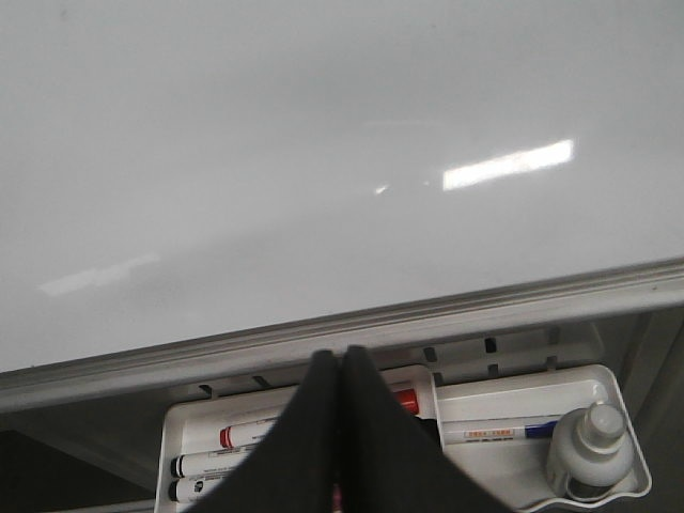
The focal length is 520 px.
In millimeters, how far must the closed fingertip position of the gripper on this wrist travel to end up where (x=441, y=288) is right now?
117

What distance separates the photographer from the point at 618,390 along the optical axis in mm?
351

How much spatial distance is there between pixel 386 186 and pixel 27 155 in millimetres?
163

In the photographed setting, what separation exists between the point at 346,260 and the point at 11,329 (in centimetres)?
17.0

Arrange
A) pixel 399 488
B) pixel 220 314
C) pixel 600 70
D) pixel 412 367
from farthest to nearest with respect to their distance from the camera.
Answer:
pixel 412 367
pixel 220 314
pixel 600 70
pixel 399 488

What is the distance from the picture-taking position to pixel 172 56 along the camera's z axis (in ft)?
0.727

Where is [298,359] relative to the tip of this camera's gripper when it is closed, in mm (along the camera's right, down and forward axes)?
(-22, 20, 120)

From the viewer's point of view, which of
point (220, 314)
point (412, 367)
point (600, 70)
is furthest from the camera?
point (412, 367)

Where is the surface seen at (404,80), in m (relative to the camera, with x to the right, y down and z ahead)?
(0.024, -0.066, 0.212)

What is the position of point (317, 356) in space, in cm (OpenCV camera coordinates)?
(-0.6, 2.3, 10.7)

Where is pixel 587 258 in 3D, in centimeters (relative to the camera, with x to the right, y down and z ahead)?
(9.8, 0.5, 21.5)

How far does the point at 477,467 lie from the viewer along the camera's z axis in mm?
345

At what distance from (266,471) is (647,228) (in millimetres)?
195

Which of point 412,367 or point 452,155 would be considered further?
point 412,367

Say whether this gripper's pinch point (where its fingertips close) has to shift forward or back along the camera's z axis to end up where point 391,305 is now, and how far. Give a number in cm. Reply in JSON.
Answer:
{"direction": "forward", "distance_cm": 11.3}

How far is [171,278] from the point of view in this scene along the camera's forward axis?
0.242m

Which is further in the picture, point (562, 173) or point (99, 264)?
point (99, 264)

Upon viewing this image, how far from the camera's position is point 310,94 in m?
0.218

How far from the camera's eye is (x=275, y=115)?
0.222m

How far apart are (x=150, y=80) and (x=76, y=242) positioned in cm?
8.2

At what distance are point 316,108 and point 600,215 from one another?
123mm

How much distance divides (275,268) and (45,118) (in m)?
0.122

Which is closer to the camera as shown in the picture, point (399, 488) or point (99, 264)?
point (399, 488)

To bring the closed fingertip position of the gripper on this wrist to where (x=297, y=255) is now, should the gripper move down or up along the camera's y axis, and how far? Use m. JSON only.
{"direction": "up", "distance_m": 0.027}

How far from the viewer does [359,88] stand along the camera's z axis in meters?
0.215

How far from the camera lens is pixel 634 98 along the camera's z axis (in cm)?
20.1

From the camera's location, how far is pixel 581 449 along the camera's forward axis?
0.896 feet
